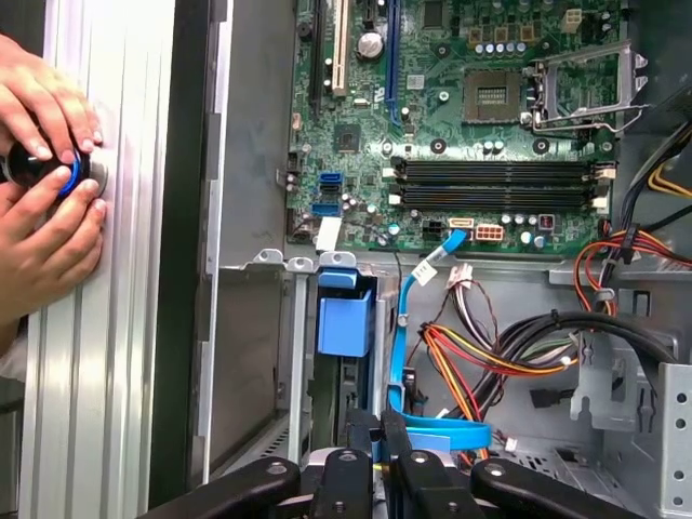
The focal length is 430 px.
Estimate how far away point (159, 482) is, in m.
0.20
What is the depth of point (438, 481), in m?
0.10
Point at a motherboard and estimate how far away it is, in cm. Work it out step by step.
Pixel: (446, 116)
Opposite edges: (291, 118), (619, 129)
Apparent size = √((619 − 291)² + (129 − 118)²) = 328 px
Physical size ≈ 23.9 cm
Distance = focal length × physical size / apparent size = 430 × 23.9 / 328 = 31.3 cm
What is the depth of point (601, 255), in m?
0.30
